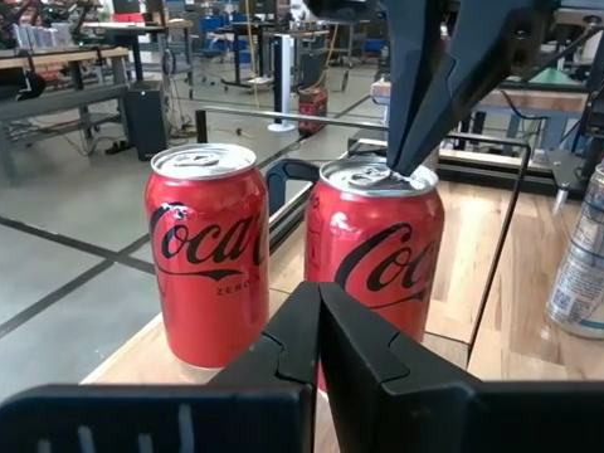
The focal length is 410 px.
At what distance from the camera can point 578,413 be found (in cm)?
3.7

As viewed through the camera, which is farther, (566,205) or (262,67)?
(262,67)

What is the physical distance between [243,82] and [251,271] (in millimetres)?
5756

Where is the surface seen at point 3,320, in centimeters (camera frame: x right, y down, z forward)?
(-122.1, 38.3, 158.6)

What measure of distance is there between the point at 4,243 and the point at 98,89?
5.298ft

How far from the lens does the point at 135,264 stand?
1993mm

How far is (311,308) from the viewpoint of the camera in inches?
3.41

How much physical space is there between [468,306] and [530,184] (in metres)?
0.34

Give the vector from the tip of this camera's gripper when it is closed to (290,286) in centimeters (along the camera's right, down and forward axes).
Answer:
(-1.7, 3.8, 29.0)

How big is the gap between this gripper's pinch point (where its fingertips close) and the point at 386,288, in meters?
0.08

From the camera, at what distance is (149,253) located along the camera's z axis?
2.10 meters

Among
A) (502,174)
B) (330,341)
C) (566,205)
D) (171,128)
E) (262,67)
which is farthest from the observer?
(262,67)

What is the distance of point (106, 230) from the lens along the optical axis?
2.30 metres

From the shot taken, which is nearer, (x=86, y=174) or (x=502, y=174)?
(x=502, y=174)

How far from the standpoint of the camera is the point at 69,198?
2.68 meters

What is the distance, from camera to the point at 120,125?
3.85m

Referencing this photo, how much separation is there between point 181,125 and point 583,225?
165.79 inches

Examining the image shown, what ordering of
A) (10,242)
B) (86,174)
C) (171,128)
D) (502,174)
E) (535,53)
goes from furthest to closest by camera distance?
(171,128), (86,174), (10,242), (502,174), (535,53)

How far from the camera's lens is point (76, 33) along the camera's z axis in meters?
3.15

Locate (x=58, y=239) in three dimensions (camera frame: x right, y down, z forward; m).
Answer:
(-1.357, 0.073, 2.192)

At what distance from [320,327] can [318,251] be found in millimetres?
99

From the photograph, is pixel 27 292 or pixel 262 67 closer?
pixel 27 292

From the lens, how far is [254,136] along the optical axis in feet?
12.94

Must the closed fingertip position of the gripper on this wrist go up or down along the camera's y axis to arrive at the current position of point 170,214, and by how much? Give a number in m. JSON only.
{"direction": "up", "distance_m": 0.026}

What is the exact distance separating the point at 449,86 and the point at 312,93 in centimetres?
388.7

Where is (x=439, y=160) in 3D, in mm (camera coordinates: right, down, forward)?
(235, -113, 712)

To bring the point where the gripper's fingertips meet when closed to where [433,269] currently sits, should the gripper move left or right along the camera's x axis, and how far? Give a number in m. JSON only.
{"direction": "right", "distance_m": 0.055}
